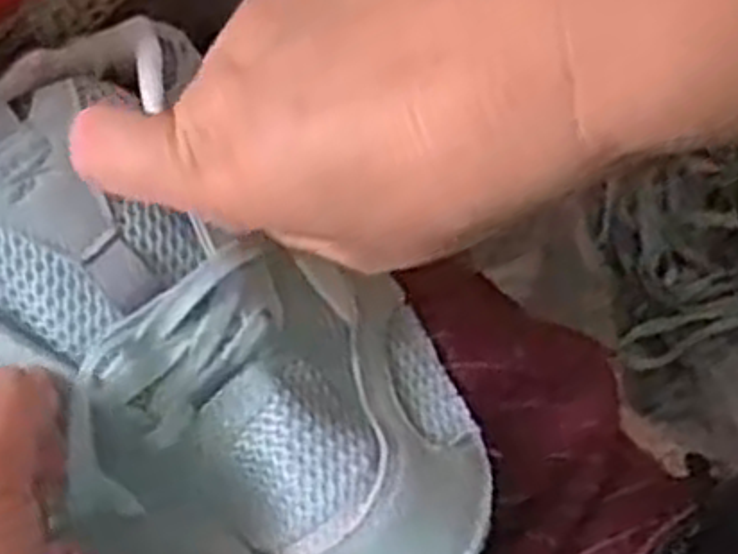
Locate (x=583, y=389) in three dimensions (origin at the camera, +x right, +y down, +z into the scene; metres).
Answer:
(0.069, 0.038, 0.410)

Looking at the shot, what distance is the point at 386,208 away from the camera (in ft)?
0.897

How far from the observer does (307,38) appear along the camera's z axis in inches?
11.11

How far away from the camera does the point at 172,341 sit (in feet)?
1.122

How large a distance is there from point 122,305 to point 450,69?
127 mm

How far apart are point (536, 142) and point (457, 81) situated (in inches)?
0.84

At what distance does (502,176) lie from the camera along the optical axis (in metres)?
0.263

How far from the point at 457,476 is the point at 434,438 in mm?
14

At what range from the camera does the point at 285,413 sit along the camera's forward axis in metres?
0.342

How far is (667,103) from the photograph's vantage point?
0.252m

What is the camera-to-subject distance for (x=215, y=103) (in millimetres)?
288

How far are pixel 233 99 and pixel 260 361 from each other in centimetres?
8.7

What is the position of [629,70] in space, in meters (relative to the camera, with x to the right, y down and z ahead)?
(0.050, -0.039, 0.251)

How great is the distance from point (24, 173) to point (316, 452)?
11.7 cm

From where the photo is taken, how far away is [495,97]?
26.0 cm

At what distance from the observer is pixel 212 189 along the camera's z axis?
28.8cm

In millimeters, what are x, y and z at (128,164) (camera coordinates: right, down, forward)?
(-61, -29, 303)
